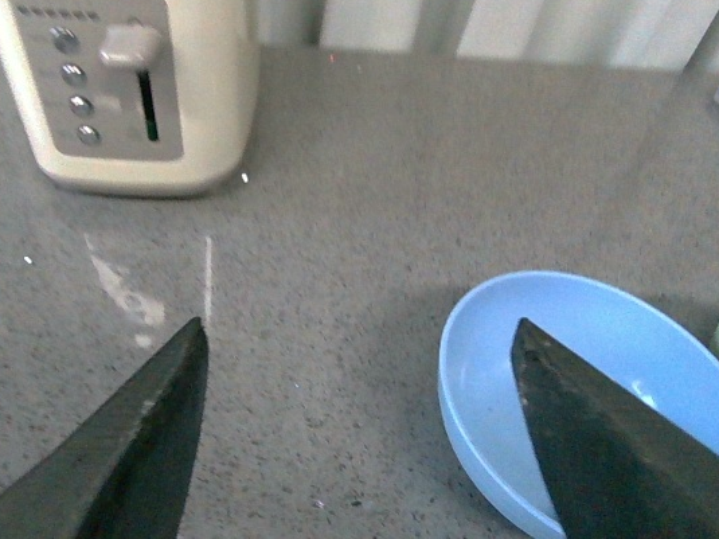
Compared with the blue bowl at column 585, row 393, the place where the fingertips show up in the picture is higher.
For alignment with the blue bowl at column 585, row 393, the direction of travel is right.
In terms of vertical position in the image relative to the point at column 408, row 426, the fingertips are further up.
